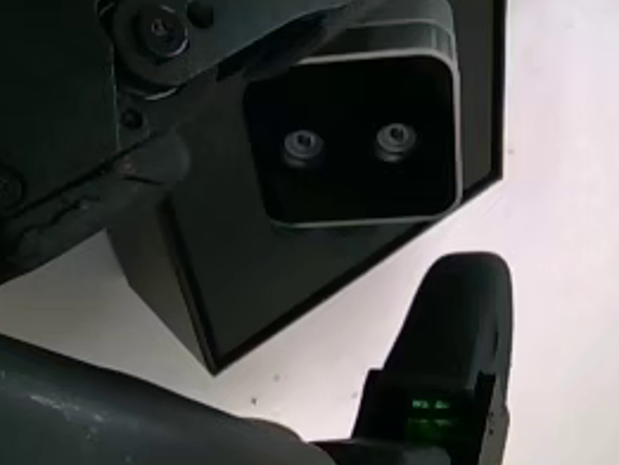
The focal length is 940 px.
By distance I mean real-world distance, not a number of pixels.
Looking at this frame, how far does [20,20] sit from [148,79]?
1.4cm

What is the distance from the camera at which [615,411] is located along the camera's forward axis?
1.507 ft

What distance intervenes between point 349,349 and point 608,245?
131 millimetres

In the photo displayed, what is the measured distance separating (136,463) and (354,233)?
0.13 meters

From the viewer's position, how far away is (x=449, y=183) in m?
0.16

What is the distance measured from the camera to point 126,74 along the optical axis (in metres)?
0.09

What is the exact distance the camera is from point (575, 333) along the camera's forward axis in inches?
15.05

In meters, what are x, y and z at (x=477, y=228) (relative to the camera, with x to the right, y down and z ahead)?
(0.053, -0.001, 0.295)

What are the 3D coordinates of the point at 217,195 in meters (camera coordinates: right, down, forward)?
(-0.017, -0.007, 0.165)

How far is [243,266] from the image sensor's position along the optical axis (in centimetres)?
17.9

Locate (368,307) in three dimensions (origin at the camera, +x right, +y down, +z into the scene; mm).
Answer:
(17, 22, 279)

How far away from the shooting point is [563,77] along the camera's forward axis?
0.930 feet

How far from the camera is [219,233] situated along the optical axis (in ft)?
0.56

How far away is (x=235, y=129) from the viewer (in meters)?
0.16

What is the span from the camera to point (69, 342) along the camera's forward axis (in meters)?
0.21

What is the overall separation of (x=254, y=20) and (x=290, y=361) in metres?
0.18
